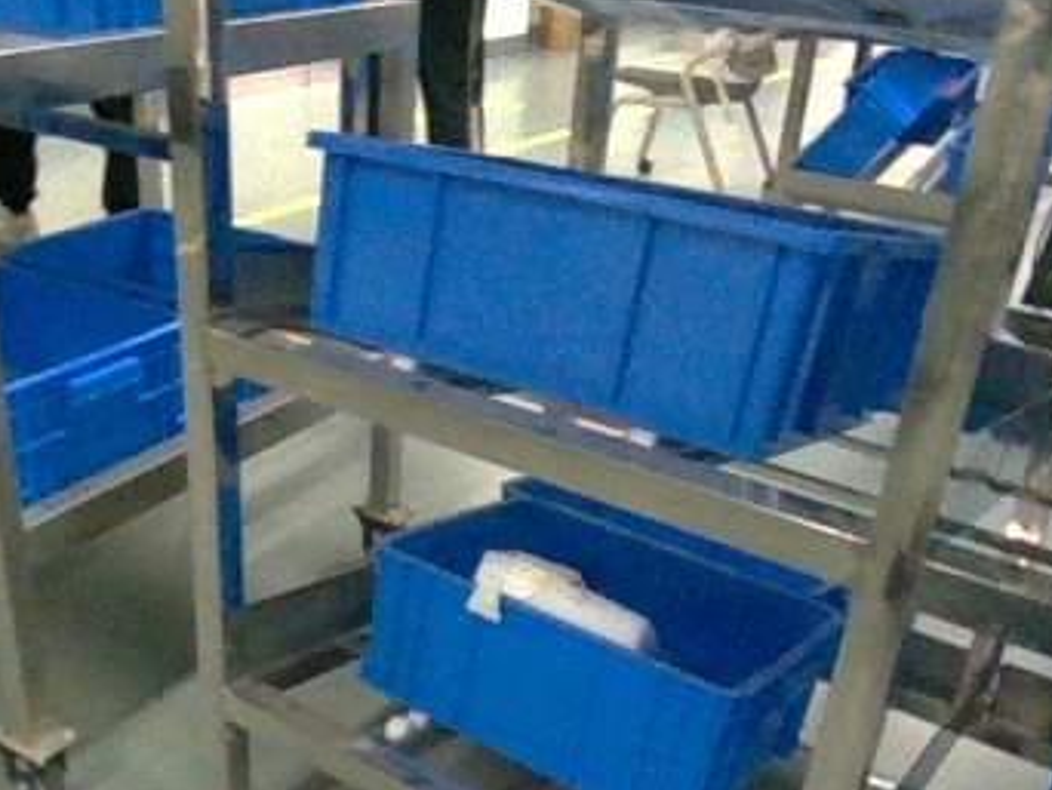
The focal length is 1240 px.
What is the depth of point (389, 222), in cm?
106.3
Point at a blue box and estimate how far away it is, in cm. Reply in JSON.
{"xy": [736, 327], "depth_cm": 90.4}
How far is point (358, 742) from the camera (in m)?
1.288
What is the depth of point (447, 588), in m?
1.264
